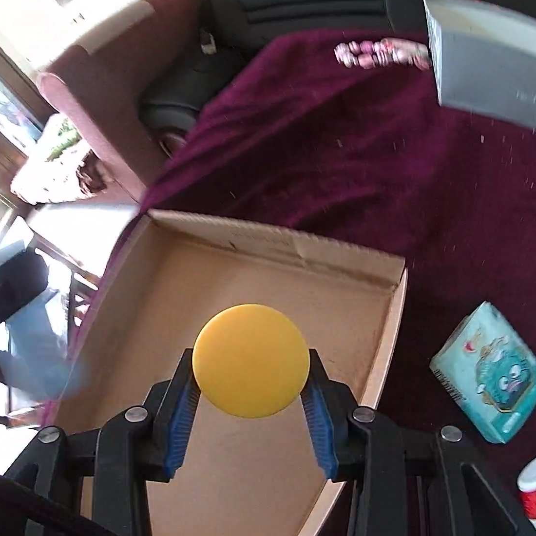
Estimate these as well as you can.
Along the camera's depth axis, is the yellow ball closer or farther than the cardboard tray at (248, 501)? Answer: Closer
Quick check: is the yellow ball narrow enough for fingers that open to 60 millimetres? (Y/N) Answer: Y
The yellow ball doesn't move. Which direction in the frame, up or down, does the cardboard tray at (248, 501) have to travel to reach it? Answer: Up
